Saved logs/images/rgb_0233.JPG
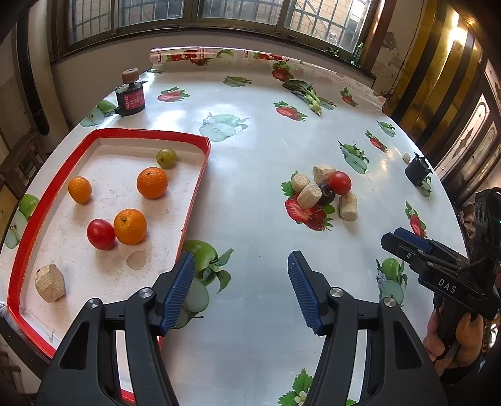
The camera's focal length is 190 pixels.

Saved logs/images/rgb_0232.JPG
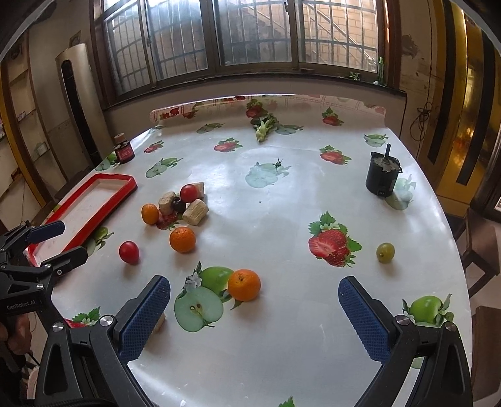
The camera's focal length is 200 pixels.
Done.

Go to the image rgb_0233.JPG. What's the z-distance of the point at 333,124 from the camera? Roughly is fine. I'd say 406 millimeters.
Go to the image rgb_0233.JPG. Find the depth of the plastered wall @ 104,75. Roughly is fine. Around 1010 millimeters.
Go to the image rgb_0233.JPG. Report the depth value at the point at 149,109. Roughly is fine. Around 328 millimeters.
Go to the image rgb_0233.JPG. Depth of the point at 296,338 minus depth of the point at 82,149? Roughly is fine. Estimated -67 millimeters.
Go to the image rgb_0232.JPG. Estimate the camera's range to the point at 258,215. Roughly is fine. Maybe 309 millimeters.
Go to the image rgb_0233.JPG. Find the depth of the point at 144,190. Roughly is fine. 189 millimeters or so.
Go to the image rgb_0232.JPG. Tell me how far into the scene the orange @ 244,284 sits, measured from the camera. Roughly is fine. Roughly 195 millimeters.
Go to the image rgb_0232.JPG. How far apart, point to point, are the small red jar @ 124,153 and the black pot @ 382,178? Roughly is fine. Approximately 667 millimeters.
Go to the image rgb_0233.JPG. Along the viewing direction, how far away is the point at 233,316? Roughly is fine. About 155 millimeters from the camera.
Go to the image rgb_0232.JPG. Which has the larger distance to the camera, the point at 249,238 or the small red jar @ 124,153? The farther one is the small red jar @ 124,153.
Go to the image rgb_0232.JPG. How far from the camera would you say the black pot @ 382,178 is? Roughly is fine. Depth: 296 millimeters.
